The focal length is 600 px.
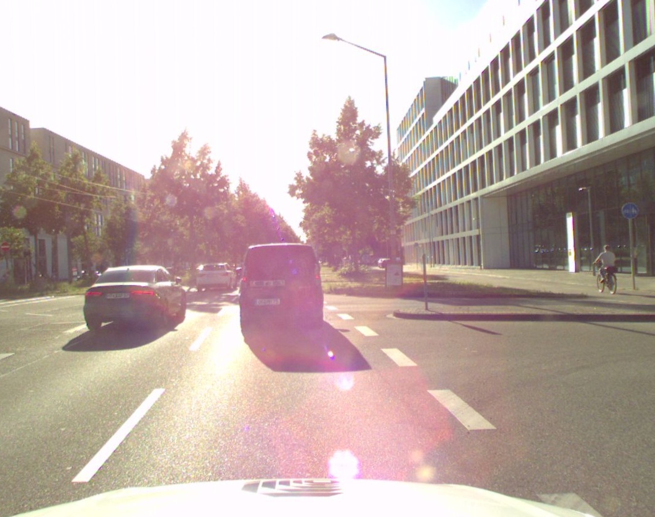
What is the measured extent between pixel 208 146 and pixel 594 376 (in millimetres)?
35984

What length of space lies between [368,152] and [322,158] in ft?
11.3

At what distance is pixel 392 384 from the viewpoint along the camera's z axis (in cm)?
695

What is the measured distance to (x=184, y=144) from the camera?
1583 inches

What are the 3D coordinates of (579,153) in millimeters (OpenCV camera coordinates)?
(13823, -5773, 34516)

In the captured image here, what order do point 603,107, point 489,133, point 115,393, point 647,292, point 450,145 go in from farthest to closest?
point 450,145, point 489,133, point 603,107, point 647,292, point 115,393

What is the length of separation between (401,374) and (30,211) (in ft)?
125

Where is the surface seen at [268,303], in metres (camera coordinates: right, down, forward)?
(-1.21, 0.88, 11.84)

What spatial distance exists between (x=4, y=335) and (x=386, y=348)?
8.52m

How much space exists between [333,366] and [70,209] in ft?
133

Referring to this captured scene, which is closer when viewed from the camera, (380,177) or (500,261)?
(380,177)

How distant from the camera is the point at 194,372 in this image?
795 centimetres

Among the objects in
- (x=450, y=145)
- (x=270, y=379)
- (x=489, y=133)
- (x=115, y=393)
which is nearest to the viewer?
(x=115, y=393)

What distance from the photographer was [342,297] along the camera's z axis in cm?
2271

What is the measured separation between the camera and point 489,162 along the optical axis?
2068 inches

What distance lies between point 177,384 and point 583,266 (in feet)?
124

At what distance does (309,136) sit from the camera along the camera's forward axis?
40.4 meters

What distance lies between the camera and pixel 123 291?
39.3ft

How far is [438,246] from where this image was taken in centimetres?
7683

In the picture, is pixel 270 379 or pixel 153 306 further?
pixel 153 306

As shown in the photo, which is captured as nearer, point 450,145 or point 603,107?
point 603,107

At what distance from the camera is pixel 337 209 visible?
4029 centimetres

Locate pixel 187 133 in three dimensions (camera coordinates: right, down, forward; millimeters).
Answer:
(-9786, -8492, 40677)
